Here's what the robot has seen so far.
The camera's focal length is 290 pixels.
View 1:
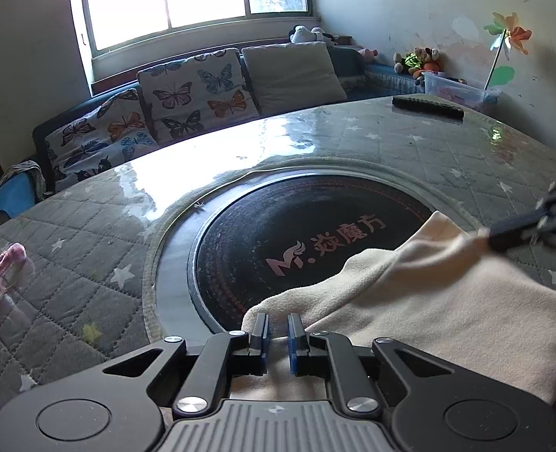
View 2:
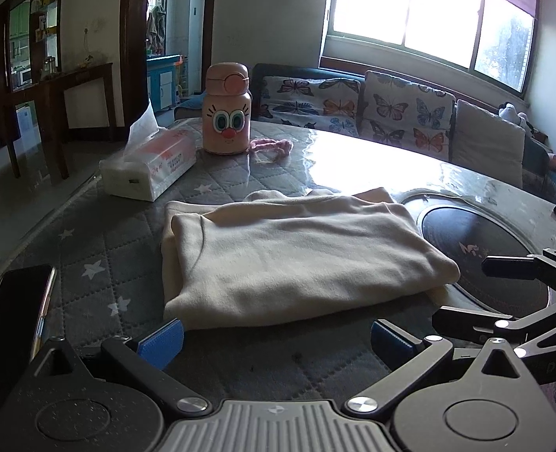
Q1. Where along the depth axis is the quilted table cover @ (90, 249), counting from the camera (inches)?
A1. 10.5 inches

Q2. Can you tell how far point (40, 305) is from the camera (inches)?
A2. 7.4 inches

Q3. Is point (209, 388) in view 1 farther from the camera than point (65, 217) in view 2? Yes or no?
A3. no

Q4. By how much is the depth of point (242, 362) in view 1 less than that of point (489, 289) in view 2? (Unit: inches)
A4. 6.8 inches

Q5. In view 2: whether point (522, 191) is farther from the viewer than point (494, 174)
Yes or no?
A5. no

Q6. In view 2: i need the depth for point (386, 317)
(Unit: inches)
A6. 9.1 inches

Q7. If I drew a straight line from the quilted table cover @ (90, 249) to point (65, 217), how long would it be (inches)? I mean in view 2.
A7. 3.7 inches

